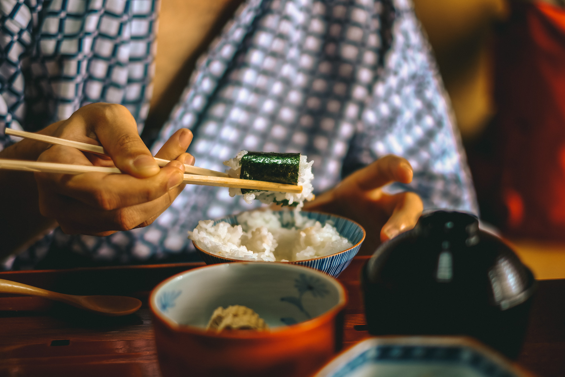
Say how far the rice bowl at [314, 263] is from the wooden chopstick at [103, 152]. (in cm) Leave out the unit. 18
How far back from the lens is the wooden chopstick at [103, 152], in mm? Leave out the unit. 355
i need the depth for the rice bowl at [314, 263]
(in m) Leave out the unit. 0.31
